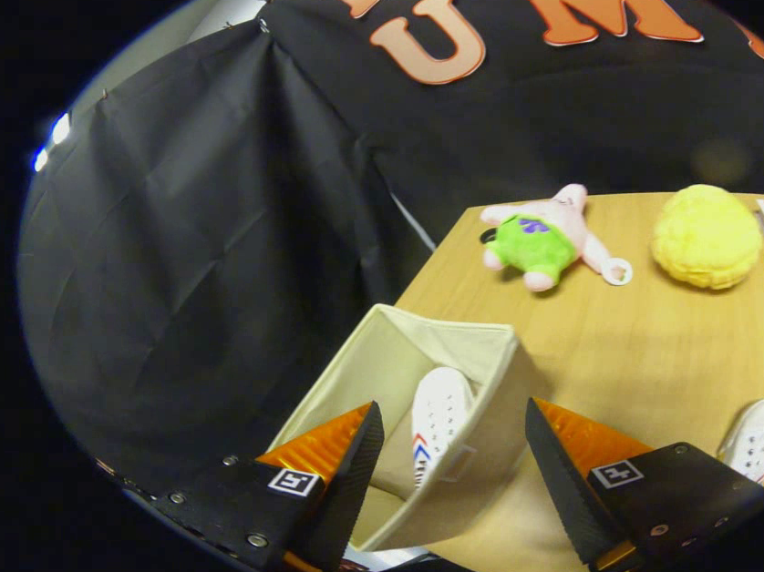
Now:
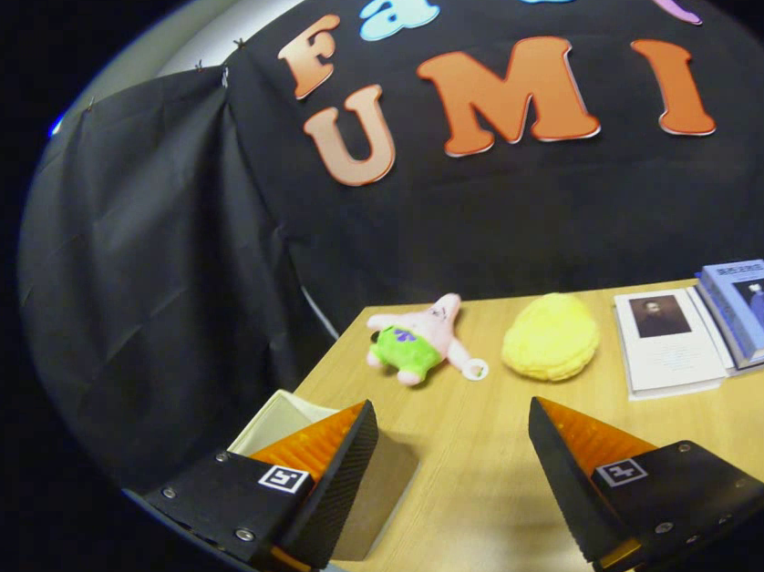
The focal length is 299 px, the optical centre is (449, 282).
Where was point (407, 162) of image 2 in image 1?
[500, 54]
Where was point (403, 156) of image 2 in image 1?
[494, 48]
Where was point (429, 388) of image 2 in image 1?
[561, 296]
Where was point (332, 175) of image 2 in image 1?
[413, 78]
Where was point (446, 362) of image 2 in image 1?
[581, 261]
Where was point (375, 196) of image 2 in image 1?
[466, 92]
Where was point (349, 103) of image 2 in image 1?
[418, 9]
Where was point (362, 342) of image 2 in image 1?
[470, 244]
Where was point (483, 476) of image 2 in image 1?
[633, 406]
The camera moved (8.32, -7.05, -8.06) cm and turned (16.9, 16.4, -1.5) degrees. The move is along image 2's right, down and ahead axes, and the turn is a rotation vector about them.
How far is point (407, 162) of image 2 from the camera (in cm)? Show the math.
In image 1: (500, 54)
Lens distortion: too large to triangulate
Depth by eye: about 72.8 cm
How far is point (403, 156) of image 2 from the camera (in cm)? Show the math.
In image 1: (494, 48)
Lens distortion: too large to triangulate
Depth by eye: about 71.9 cm
